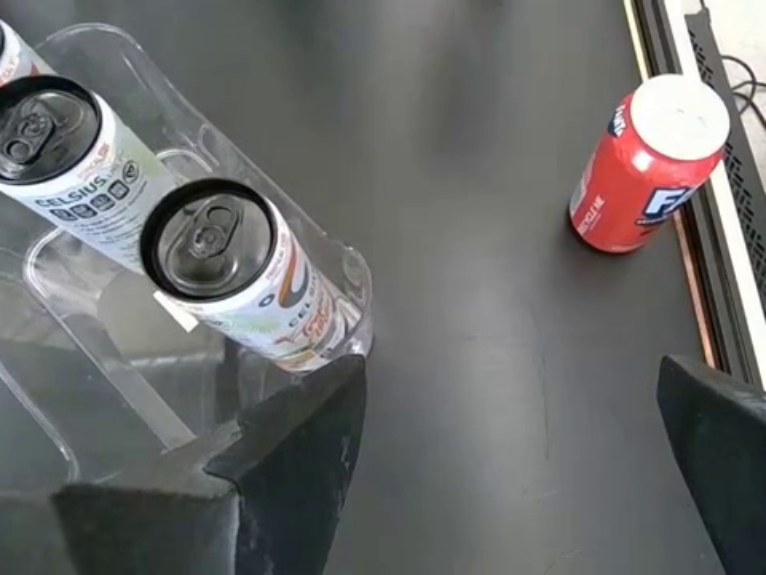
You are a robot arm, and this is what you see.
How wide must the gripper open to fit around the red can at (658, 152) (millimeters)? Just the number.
61
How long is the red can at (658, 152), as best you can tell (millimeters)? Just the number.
127
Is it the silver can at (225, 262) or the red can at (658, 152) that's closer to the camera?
silver can
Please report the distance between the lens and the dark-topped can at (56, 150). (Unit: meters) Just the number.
0.214
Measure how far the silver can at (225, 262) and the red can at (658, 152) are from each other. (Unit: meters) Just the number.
0.218
